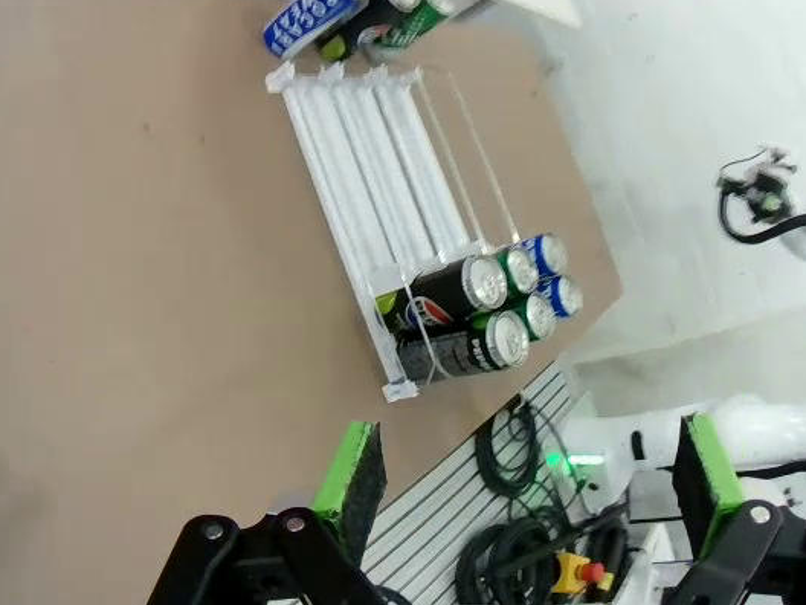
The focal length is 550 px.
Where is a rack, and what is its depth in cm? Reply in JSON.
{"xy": [399, 223], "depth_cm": 65.3}
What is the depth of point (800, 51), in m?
1.474
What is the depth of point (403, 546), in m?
0.704
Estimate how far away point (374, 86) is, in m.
0.693
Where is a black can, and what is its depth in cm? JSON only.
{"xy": [464, 289], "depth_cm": 49.8}
